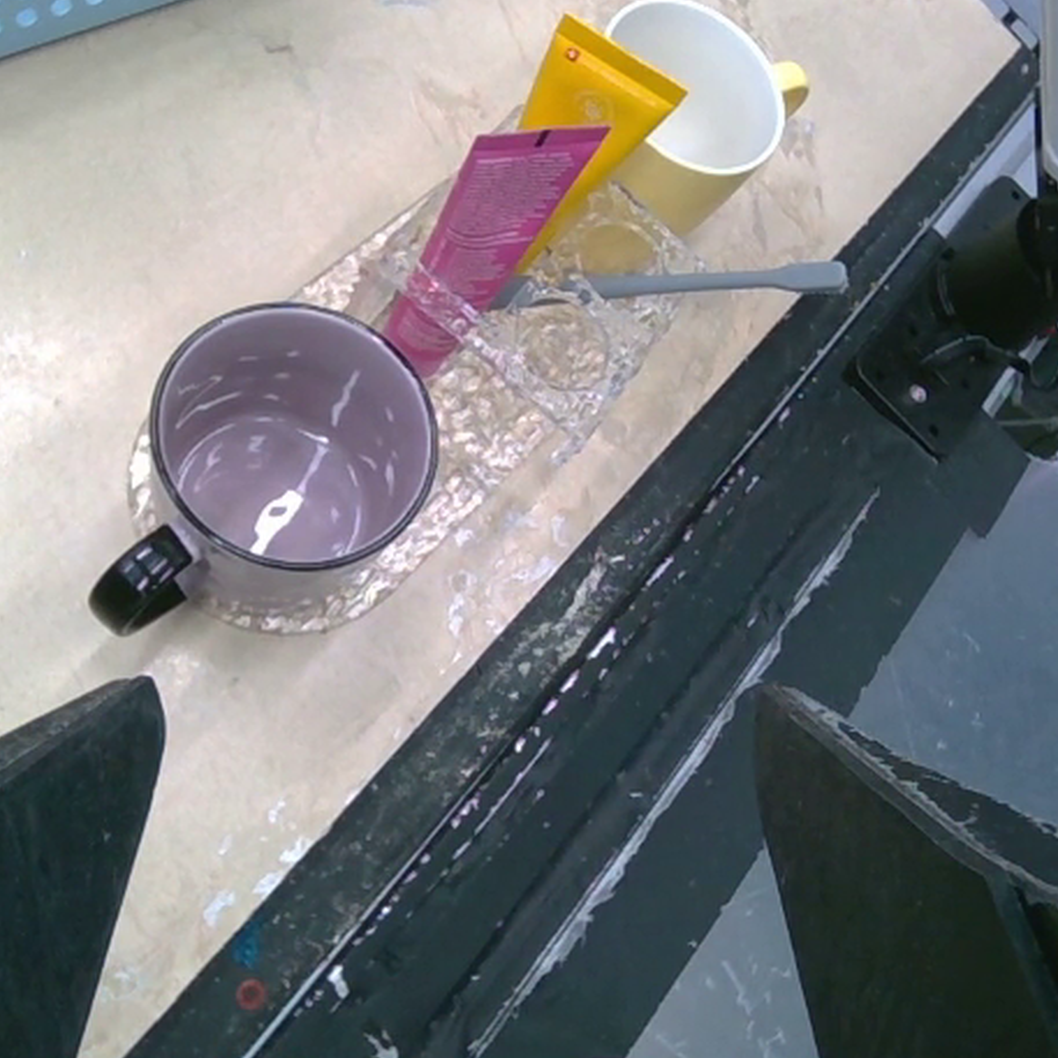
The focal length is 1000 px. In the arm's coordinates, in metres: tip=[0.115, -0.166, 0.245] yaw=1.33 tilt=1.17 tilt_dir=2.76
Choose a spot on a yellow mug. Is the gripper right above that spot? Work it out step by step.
Yellow mug: at (691, 28)
Where the gripper would land: (264, 792)
Error right in the image ≈ 0.135 m
Error up in the image ≈ 0.301 m
Image right, in the arm's axes = (cos(yaw), sin(yaw)) = (cos(1.33), sin(1.33)) = (0.238, 0.971)
Image up, in the arm's axes = (-sin(yaw), cos(yaw)) = (-0.971, 0.238)
Move = error right × image right + error up × image up = 0.135 × (0.238, 0.971) + 0.301 × (-0.971, 0.238) = (-0.260, 0.203) m
Target = tip + move = (0.115, -0.166) + (-0.260, 0.203) = (-0.145, 0.037) m
Distance to move = √((-0.260)² + 0.203²) = 0.330 m
Lined up (within 0.02 m)? 0.330 ≥ 0.02, so no
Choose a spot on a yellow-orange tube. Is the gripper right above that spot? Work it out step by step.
Yellow-orange tube: at (596, 91)
Where the gripper would land: (264, 792)
Error right in the image ≈ 0.072 m
Error up in the image ≈ 0.215 m
Image right, in the arm's axes = (cos(yaw), sin(yaw)) = (cos(1.33), sin(1.33)) = (0.238, 0.971)
Image up, in the arm's axes = (-sin(yaw), cos(yaw)) = (-0.971, 0.238)
Move = error right × image right + error up × image up = 0.072 × (0.238, 0.971) + 0.215 × (-0.971, 0.238) = (-0.192, 0.121) m
Target = tip + move = (0.115, -0.166) + (-0.192, 0.121) = (-0.077, -0.045) m
Distance to move = √((-0.192)² + 0.121²) = 0.227 m
Lined up (within 0.02 m)? 0.227 ≥ 0.02, so no
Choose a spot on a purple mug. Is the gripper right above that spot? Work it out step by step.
Purple mug: at (290, 406)
Where the gripper would land: (264, 792)
Error right in the image ≈ -0.005 m, after correcting for the viewing angle (in raw pixels, the point is right of the landing spot)
Error up in the image ≈ 0.139 m
Image right, in the arm's axes = (cos(yaw), sin(yaw)) = (cos(1.33), sin(1.33)) = (0.238, 0.971)
Image up, in the arm's axes = (-sin(yaw), cos(yaw)) = (-0.971, 0.238)
Move = error right × image right + error up × image up = -0.005 × (0.238, 0.971) + 0.139 × (-0.971, 0.238) = (-0.136, 0.028) m
Target = tip + move = (0.115, -0.166) + (-0.136, 0.028) = (-0.021, -0.138) m
Distance to move = √((-0.136)² + 0.028²) = 0.139 m
Lined up (within 0.02 m)? 0.139 ≥ 0.02, so no
